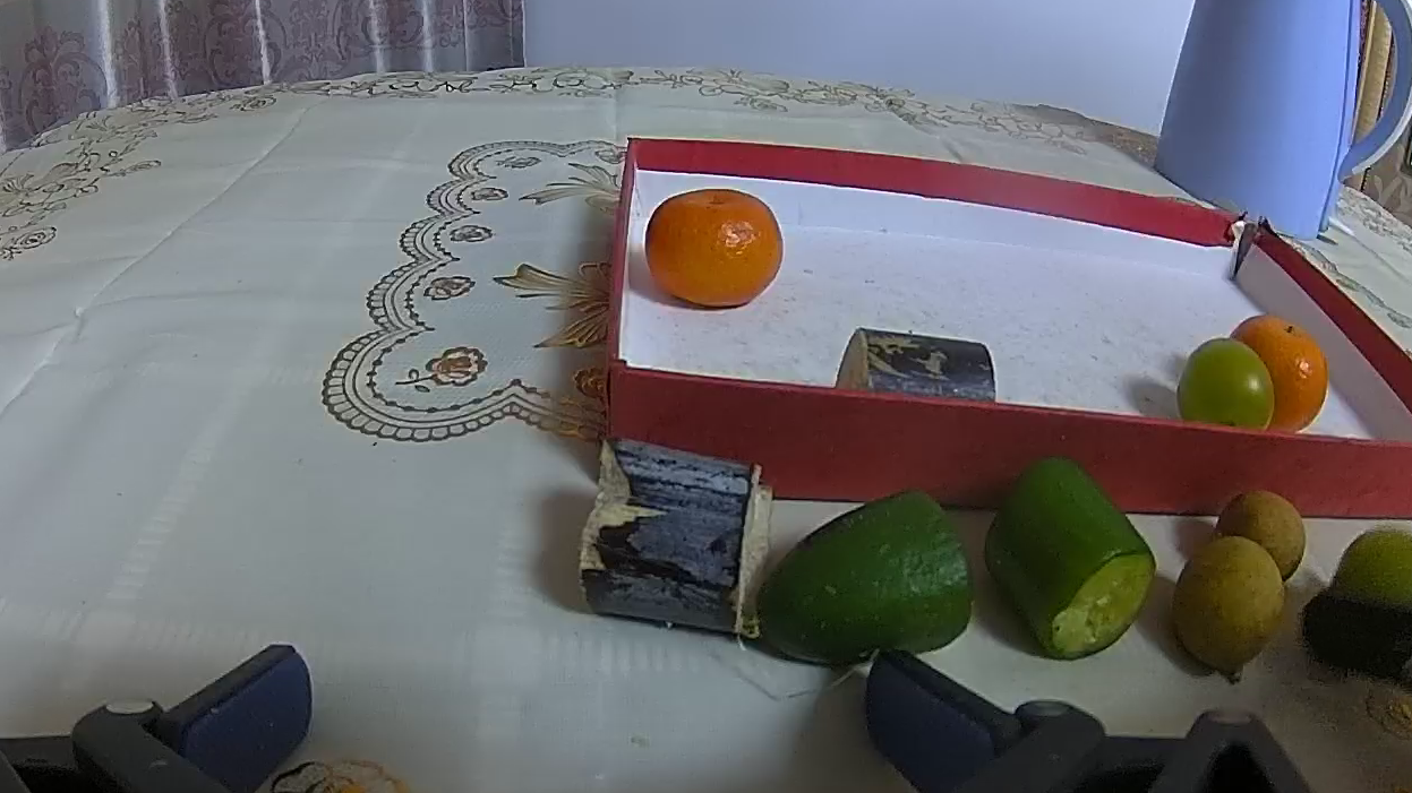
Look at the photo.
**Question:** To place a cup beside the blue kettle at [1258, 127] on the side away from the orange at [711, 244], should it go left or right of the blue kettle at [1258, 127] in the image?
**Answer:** right

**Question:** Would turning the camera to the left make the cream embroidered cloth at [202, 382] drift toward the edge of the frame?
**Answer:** no

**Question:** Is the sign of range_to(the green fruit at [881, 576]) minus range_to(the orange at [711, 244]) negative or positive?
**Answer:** negative

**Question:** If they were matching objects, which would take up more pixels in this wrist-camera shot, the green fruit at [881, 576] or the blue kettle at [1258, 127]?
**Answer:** the green fruit

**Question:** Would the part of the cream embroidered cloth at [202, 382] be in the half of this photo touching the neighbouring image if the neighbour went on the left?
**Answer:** yes

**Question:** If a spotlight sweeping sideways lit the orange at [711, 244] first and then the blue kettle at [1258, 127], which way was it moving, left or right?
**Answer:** right

